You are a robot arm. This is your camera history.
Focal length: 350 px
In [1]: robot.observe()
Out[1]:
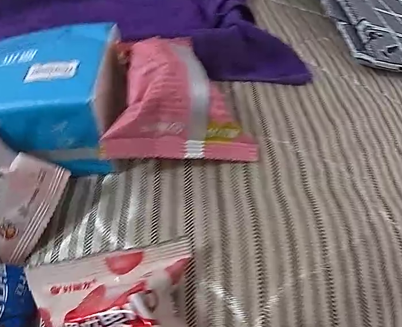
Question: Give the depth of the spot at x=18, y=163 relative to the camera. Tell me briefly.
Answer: Roughly 14.0 cm from the viewpoint.

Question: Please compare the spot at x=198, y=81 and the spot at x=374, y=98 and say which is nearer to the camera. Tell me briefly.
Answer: It looks like the spot at x=198, y=81 is nearer.

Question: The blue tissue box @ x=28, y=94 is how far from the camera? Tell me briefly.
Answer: Looks like 14.8 cm.

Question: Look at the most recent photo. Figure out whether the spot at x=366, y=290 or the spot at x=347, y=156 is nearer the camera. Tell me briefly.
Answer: Going with the spot at x=366, y=290.

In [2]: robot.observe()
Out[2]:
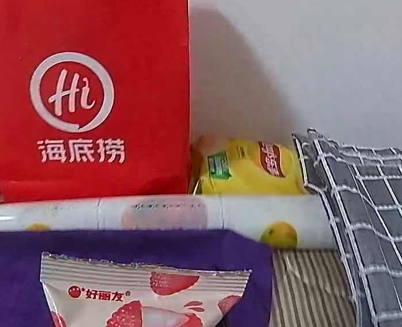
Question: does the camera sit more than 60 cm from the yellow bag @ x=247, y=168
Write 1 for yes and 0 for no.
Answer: 0

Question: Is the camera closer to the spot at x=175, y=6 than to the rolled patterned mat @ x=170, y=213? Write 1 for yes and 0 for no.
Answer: 1

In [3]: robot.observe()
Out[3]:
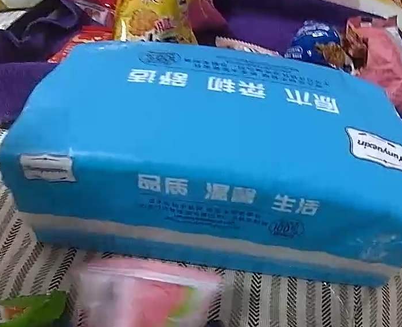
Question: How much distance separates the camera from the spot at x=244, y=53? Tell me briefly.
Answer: The spot at x=244, y=53 sits about 15.2 cm away.

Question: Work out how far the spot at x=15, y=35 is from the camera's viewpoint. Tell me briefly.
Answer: Maybe 24.0 cm.

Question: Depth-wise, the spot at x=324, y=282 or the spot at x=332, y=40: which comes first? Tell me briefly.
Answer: The spot at x=324, y=282.

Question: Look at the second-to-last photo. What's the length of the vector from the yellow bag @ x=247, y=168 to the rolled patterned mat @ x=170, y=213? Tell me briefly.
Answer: Straight line: 12.7 cm.

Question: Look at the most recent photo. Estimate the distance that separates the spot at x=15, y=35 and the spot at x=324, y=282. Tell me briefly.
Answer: Roughly 26.9 cm.

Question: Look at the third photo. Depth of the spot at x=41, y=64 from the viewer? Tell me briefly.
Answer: I'd say 18.2 cm.

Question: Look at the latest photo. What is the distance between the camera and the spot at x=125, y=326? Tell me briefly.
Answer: Depth: 9.0 cm.

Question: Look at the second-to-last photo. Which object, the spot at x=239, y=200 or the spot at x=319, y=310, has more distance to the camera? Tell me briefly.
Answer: The spot at x=239, y=200 is more distant.

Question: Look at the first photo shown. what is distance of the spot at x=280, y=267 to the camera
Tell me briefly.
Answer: 14.9 cm or so.

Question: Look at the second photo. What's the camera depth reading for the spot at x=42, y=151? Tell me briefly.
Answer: 35.4 cm.

